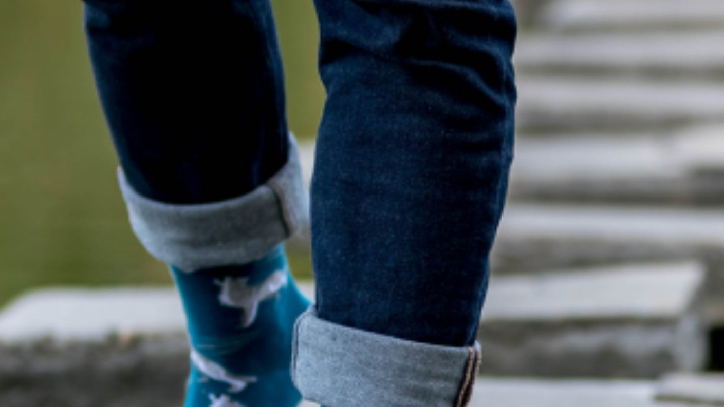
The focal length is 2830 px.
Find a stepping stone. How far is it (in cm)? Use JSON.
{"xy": [149, 341], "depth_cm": 298.5}
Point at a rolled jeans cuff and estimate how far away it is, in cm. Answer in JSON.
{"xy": [221, 221], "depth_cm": 214.9}
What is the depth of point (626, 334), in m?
3.03
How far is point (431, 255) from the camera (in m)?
1.91
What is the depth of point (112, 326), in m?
3.01
